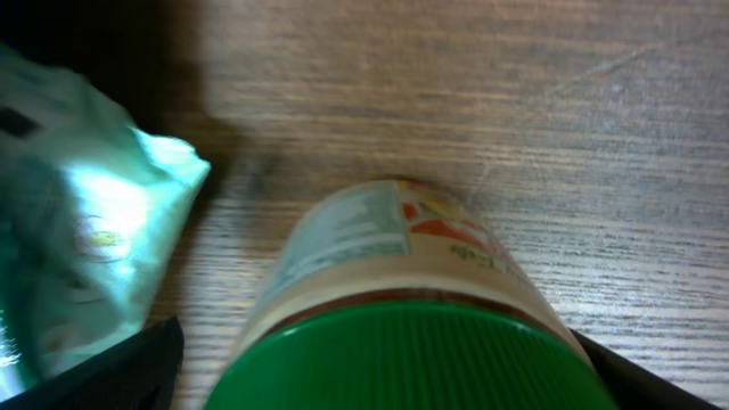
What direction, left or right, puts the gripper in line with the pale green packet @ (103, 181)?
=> left
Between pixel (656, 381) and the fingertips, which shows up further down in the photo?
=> pixel (656, 381)
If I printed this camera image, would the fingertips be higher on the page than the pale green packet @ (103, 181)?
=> no
